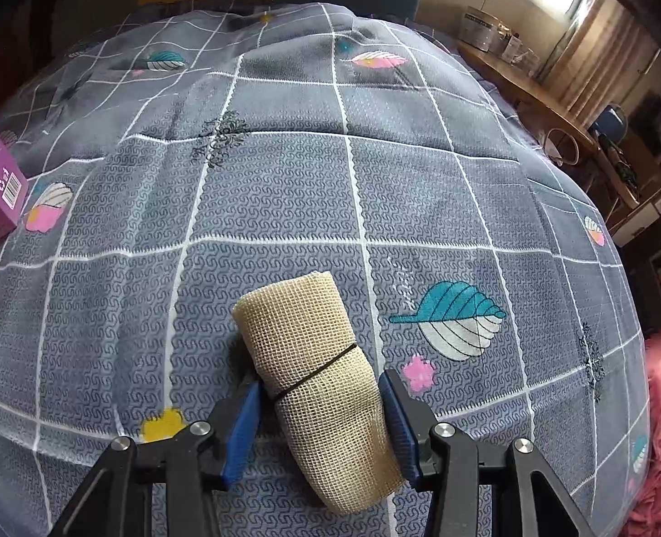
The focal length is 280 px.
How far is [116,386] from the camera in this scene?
102 millimetres

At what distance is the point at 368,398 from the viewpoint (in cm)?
10.0

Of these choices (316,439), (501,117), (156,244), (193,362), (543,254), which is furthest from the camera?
(501,117)

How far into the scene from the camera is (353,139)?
216 mm

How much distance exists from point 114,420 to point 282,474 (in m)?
0.090

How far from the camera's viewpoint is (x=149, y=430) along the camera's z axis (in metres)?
0.097

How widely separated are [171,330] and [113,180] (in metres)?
0.132

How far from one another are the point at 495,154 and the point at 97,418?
38.6 cm

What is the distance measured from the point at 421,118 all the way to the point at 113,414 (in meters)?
0.338

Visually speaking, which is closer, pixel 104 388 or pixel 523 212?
pixel 104 388

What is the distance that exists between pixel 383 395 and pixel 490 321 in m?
0.102

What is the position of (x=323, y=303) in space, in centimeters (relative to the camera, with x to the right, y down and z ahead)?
(-0.3, 1.4, 11.1)

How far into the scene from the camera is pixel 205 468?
0.187 ft

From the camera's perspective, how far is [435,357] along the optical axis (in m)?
0.142

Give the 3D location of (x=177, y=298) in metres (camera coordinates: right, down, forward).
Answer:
(-0.081, 0.014, 0.132)

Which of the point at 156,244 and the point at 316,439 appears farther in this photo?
the point at 156,244

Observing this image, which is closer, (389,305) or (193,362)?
(193,362)

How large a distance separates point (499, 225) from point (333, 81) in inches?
8.86

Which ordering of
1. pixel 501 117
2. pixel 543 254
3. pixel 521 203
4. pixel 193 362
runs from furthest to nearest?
1. pixel 501 117
2. pixel 521 203
3. pixel 543 254
4. pixel 193 362

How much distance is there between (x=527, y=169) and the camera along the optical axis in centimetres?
27.0

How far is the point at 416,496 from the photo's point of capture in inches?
3.99

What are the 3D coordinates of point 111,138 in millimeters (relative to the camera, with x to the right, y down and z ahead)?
(-204, -133, 184)

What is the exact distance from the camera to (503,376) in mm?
143
